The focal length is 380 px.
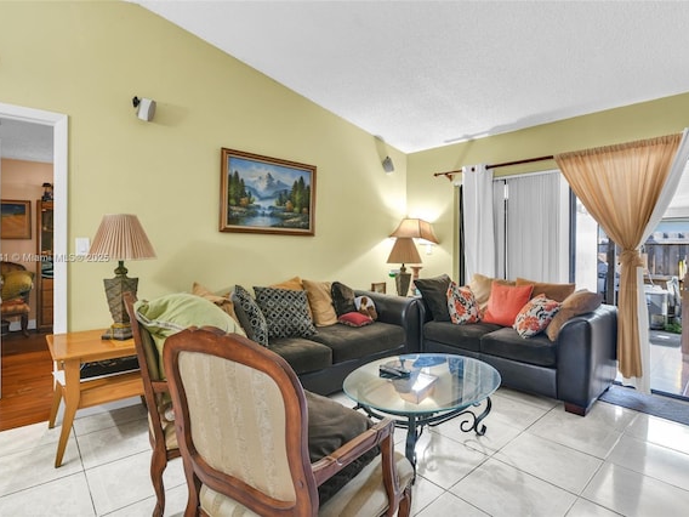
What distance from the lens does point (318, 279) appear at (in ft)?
13.3

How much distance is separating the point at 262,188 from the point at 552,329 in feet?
9.01

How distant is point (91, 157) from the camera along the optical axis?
2658 millimetres

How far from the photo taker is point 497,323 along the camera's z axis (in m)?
3.52

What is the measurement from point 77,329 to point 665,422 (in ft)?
13.6

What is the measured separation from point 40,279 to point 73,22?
12.4ft

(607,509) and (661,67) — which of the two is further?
(661,67)

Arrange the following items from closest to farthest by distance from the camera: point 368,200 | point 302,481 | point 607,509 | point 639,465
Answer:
point 302,481 < point 607,509 < point 639,465 < point 368,200

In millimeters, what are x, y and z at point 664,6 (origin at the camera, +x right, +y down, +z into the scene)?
(1819, -1433, 2151)

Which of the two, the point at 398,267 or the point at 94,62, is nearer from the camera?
the point at 94,62

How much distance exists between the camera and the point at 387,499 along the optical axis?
1.23 metres

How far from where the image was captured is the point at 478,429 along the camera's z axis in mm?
2483

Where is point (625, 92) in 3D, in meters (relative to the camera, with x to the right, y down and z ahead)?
(2.26, -1.33, 3.04)

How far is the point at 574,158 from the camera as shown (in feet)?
11.3

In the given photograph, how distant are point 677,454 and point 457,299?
1.81 meters

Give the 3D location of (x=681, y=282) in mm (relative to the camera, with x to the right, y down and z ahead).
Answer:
(2799, 197, 3144)

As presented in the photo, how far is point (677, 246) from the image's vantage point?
3.14m

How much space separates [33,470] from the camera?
2.01 metres

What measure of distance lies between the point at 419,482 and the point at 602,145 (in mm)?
3227

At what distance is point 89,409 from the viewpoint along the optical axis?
2.74 m

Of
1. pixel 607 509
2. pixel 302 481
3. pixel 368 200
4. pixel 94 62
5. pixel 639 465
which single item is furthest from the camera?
pixel 368 200

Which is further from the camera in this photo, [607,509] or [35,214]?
[35,214]

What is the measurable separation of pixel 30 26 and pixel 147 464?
2.83m
